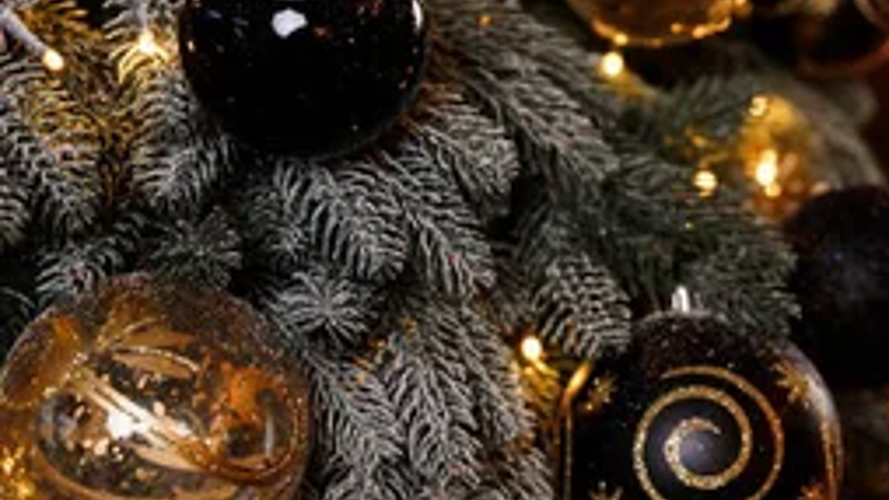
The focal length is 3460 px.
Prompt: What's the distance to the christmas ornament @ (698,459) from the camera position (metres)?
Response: It's about 1.054 m away.

